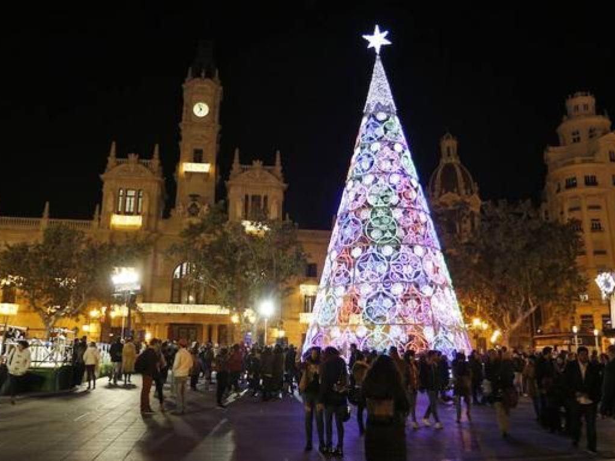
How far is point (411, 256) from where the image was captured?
1638 cm

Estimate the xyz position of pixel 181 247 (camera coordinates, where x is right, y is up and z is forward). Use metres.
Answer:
(-8.09, -1.10, 35.10)

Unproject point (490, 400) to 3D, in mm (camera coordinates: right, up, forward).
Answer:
(3470, -3226, 10139)

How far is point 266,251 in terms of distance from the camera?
3283 centimetres

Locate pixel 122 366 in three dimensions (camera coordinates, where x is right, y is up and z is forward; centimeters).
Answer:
(-657, -483, 1945)

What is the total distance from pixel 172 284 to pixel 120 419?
3328cm

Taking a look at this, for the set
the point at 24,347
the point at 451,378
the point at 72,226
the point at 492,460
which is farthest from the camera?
the point at 72,226

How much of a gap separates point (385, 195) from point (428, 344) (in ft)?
15.5

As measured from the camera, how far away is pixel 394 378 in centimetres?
533

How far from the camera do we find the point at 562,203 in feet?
176

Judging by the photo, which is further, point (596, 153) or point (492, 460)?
point (596, 153)

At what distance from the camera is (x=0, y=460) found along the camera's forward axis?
7.60 m

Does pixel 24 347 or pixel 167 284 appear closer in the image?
pixel 24 347

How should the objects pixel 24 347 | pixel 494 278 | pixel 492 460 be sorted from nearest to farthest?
pixel 492 460 → pixel 24 347 → pixel 494 278

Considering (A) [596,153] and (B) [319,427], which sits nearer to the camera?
(B) [319,427]

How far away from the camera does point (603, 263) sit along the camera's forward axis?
5005 centimetres

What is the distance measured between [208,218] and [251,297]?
6.41 m

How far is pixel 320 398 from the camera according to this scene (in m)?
8.28

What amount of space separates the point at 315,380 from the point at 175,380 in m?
5.45

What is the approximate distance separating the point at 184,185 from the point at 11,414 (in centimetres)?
3721

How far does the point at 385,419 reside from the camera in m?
5.28

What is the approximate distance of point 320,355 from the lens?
972 centimetres

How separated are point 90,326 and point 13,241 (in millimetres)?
10441
